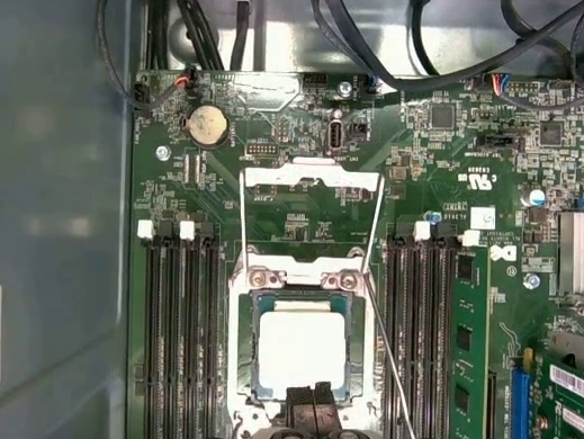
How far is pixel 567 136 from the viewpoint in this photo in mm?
237

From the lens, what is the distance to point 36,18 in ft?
0.471

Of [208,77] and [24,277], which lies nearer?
[24,277]

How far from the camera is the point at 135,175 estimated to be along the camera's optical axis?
0.762 ft

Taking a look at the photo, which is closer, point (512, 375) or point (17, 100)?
point (17, 100)

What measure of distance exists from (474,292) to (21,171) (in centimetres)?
19.2

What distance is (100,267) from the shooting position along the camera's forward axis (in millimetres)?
202

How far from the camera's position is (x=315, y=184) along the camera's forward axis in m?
0.234

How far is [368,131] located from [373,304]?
90 millimetres

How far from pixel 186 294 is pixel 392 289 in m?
0.106

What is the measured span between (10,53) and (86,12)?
2.42 inches

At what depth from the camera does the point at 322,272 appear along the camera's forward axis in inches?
8.92

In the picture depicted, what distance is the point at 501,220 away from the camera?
0.773 ft

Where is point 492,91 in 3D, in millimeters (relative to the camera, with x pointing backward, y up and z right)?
(-237, 67, 106)

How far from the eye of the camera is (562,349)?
0.203 m

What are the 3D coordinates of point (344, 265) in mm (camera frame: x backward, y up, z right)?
(-229, -23, 27)

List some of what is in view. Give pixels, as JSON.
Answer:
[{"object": "cpu cover", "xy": [314, 178]}]

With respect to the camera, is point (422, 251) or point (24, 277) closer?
point (24, 277)
